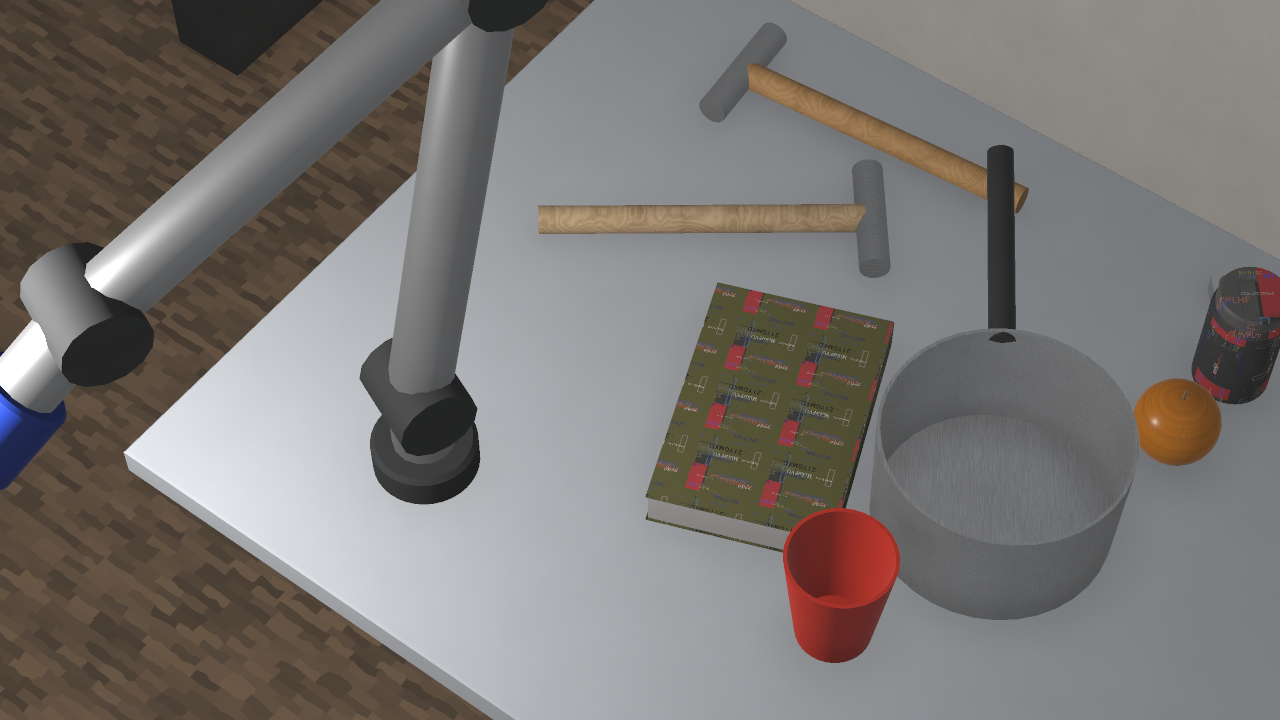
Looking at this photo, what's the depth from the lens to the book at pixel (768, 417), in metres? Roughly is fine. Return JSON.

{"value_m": 2.0}

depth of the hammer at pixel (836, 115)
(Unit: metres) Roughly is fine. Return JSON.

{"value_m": 2.2}

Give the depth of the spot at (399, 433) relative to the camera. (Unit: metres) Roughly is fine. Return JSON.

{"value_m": 1.9}

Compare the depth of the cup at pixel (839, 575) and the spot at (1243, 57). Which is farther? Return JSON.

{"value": "spot at (1243, 57)"}

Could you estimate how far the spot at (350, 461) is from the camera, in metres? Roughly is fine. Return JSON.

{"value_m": 2.0}

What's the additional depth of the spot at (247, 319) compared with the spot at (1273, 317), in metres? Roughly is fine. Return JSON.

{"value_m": 1.2}

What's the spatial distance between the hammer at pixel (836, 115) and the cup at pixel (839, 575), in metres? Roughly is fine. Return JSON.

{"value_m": 0.5}

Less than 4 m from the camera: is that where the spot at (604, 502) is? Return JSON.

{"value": true}

